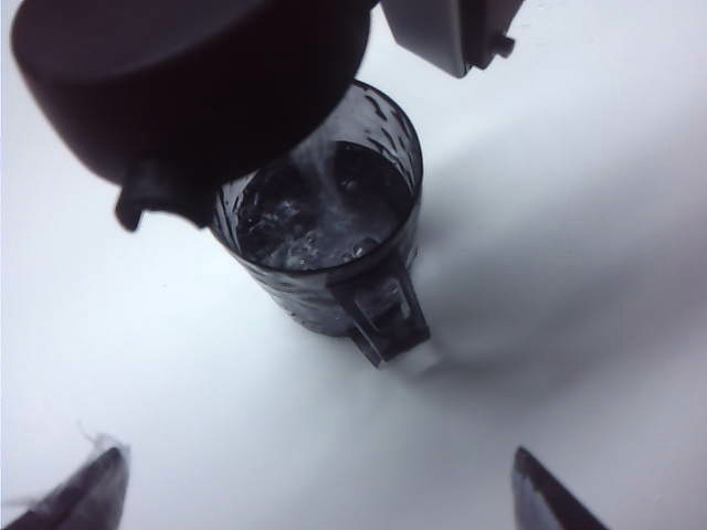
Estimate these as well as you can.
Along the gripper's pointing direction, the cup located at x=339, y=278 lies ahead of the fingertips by 0.073 meters.
